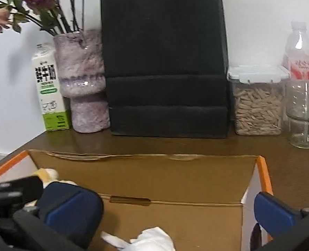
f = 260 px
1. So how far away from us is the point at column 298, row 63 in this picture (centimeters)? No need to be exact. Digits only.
45
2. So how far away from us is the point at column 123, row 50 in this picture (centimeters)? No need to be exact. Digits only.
52
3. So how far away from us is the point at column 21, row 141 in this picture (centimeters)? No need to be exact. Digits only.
90
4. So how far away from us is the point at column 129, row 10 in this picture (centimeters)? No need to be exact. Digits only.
48
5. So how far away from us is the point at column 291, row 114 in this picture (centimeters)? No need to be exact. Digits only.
43
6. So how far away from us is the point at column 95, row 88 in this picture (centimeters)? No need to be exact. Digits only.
57
